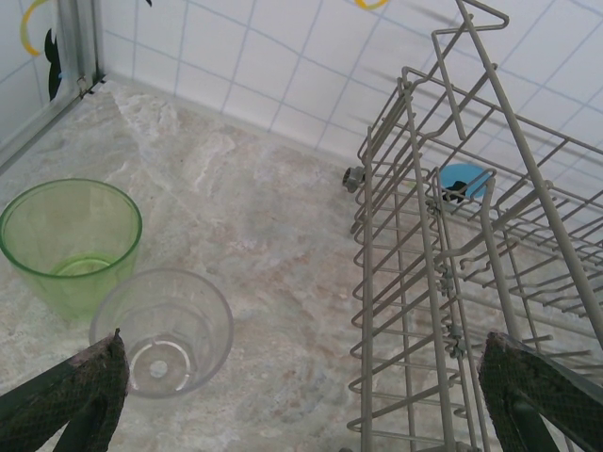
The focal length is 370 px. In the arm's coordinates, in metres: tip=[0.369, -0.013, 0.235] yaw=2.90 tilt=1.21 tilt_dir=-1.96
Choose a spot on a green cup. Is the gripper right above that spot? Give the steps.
Green cup: at (72, 239)
Spot straight below the gripper: below the image
Gap right in the image ~ -0.132 m
Gap up in the image ~ 0.155 m
Image right, in the arm's axes = (cos(yaw), sin(yaw)) = (cos(2.90), sin(2.90)) = (-0.971, 0.239)
Image up, in the arm's axes = (-sin(yaw), cos(yaw)) = (-0.239, -0.971)
Move = gap right * image right + gap up * image up = -0.132 * (-0.971, 0.239) + 0.155 * (-0.239, -0.971) = (0.091, -0.182) m
Goal = tip + move = (0.369, -0.013) + (0.091, -0.182) = (0.460, -0.195) m
Length of the move = sqrt(0.091**2 + (-0.182)**2) = 0.203 m
Lined up (within 0.02 m)? 0.203 >= 0.02, so no
